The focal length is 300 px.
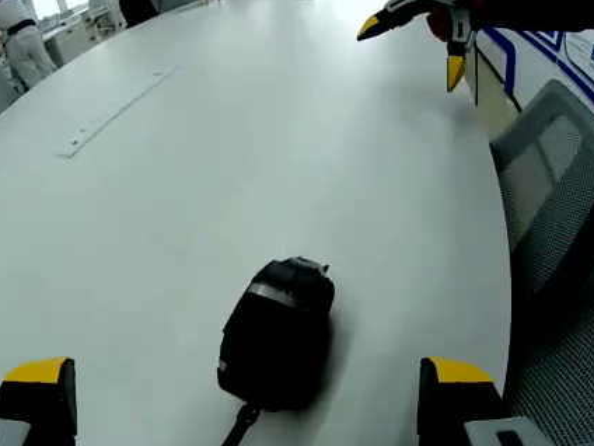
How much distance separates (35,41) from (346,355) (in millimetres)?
3073

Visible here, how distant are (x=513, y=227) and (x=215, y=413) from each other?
1.279 ft

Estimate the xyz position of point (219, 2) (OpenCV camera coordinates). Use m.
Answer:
(-0.337, -1.081, 1.118)

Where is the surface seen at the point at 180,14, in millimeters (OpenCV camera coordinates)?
(-472, -913, 983)

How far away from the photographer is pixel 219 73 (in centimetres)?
50.3

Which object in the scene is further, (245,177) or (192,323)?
(245,177)

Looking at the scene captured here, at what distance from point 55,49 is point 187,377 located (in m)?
3.749

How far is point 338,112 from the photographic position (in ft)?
1.331

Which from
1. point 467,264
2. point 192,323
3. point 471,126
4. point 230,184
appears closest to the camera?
point 192,323

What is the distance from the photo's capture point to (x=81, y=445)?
13.8 cm

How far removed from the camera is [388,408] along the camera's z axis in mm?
182

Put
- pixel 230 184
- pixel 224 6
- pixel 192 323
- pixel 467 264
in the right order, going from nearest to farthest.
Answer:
pixel 192 323 < pixel 467 264 < pixel 230 184 < pixel 224 6

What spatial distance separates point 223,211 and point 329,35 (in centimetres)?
63.3

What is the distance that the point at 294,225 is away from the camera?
280mm

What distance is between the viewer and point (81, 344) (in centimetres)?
19.4

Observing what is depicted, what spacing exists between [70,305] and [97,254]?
0.200 ft

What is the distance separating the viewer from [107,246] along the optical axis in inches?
10.16

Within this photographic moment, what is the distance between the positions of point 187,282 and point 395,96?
430 mm

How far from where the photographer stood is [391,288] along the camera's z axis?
24.2 cm

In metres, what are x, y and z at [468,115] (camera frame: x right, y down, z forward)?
(0.303, -0.183, 0.429)

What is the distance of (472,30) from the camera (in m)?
0.275

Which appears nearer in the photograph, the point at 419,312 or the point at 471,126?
the point at 419,312

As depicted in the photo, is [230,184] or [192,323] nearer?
[192,323]
